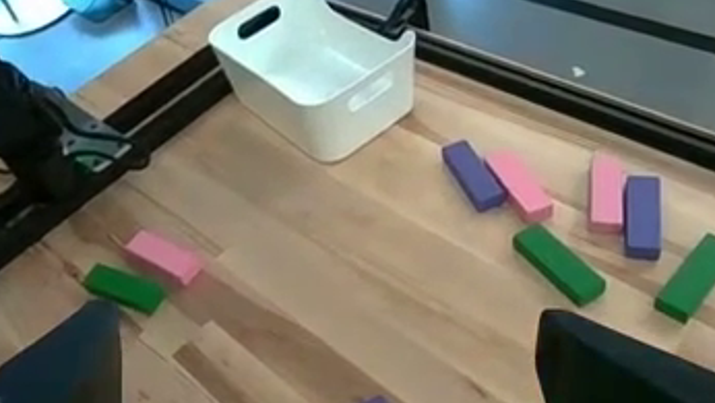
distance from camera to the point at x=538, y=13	2.25 meters
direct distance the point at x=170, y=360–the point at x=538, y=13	2.01 meters
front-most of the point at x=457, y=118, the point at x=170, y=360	the point at x=170, y=360
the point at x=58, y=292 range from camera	0.60 meters
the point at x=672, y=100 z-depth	1.88 meters
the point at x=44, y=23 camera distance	2.67 meters
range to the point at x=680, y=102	1.87 meters
